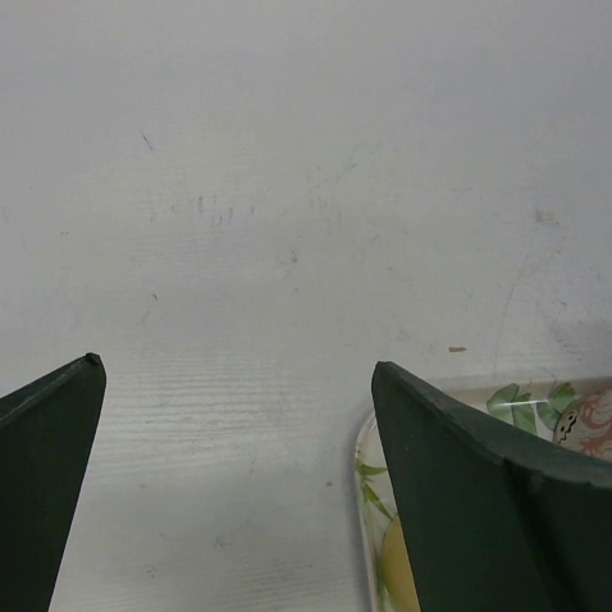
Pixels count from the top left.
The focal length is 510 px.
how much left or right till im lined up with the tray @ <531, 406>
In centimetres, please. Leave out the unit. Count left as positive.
-18
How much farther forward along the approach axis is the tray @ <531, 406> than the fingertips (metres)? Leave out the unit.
0.08
